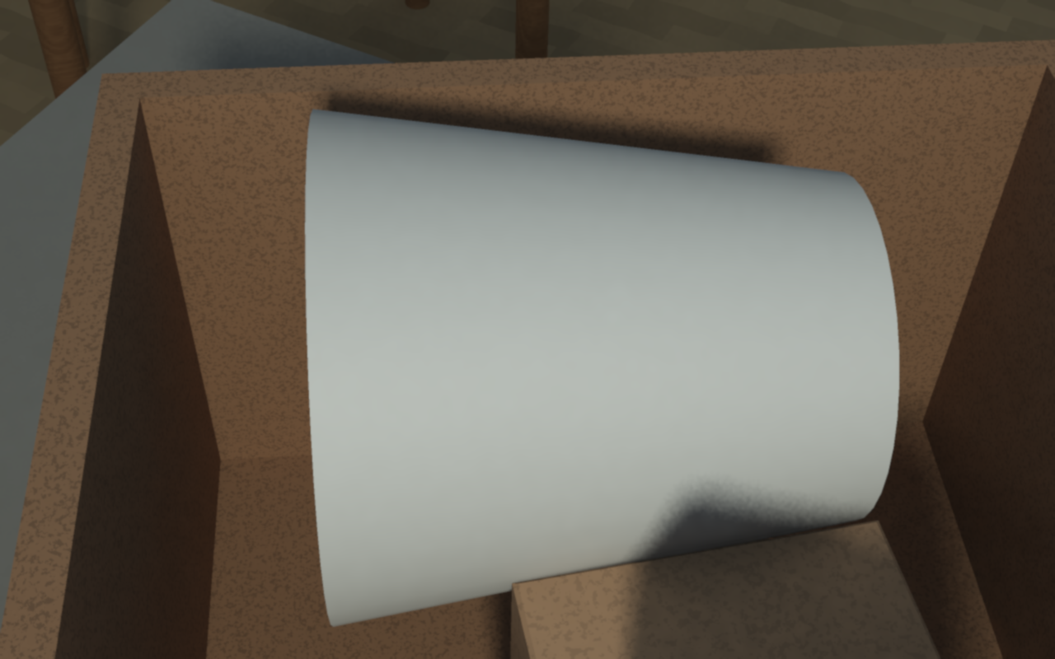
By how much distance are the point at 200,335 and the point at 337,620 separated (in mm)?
119

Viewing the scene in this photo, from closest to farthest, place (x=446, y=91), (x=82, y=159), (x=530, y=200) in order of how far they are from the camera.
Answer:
(x=530, y=200) → (x=446, y=91) → (x=82, y=159)

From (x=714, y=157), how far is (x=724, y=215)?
0.023m

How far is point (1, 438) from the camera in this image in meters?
0.380

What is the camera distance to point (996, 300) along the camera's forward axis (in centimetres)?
33.2

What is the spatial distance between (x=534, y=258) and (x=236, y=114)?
0.098 meters

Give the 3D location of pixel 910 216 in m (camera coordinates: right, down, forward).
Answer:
(0.086, -0.026, 0.329)

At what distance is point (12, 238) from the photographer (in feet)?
1.411

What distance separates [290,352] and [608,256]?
141 mm

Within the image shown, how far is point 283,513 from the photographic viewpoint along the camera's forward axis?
1.188 feet

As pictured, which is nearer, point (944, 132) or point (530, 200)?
point (530, 200)

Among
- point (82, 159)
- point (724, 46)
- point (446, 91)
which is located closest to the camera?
point (446, 91)

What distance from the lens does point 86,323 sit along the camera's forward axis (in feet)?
0.807

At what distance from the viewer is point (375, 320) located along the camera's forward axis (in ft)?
0.696

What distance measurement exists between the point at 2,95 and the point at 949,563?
1.372m

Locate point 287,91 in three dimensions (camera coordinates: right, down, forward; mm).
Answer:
(-48, -47, 289)

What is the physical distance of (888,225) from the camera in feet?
1.083

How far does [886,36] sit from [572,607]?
4.887 ft

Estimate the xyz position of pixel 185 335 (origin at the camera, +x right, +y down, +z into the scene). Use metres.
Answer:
(-0.077, 0.001, 0.328)

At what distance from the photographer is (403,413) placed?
0.213m

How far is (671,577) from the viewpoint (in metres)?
0.240

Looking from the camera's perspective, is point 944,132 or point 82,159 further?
point 82,159
